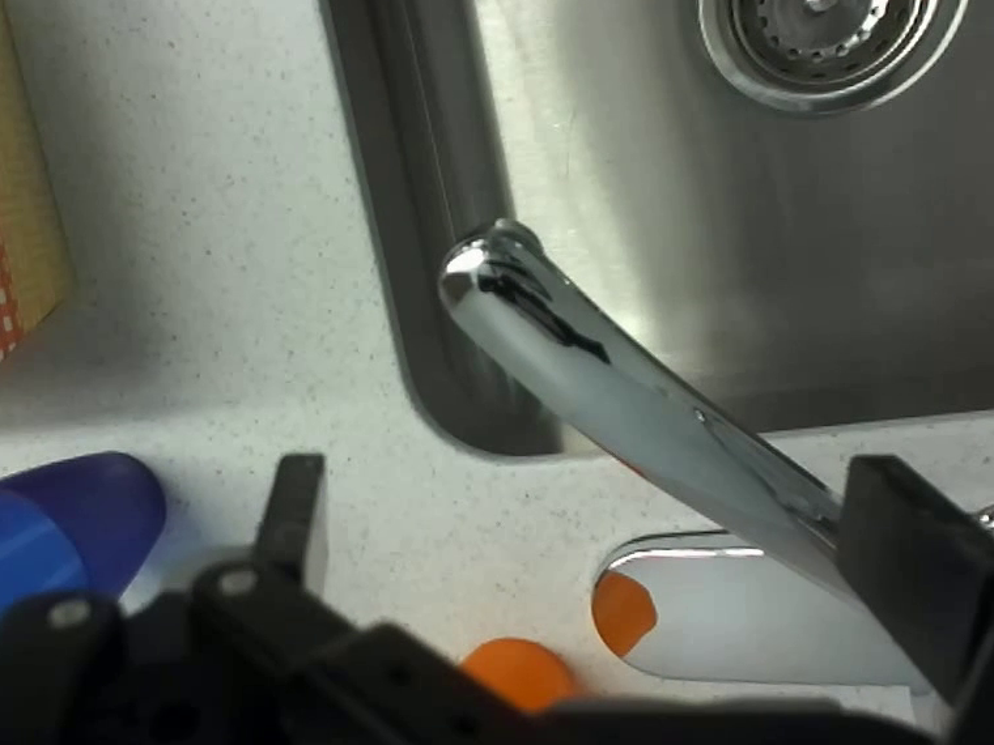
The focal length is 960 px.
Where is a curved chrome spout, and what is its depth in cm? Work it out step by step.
Pixel: (514, 301)
Edges: (621, 459), (686, 384)
Apparent size = sqrt((686 - 621)^2 + (459 - 384)^2) = 99 px
Actual size ≈ 2.4 cm
Distance = focal length * actual size / apparent size = 960 * 2.4 / 99 = 23.3 cm
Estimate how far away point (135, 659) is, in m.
0.11
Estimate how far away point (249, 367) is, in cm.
41.3
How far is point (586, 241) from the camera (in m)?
0.36
